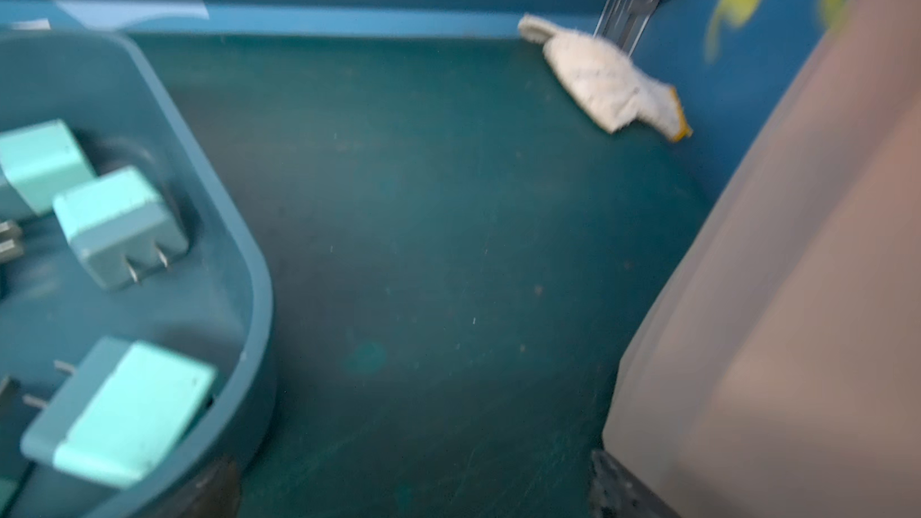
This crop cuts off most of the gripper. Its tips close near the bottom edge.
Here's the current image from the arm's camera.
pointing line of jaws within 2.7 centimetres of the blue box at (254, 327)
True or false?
False.
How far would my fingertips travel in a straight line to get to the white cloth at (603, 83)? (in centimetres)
~36.0 centimetres.
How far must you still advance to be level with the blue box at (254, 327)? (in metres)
~0.035 metres.
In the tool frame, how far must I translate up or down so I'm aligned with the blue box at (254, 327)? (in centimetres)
Up 2.1 centimetres.
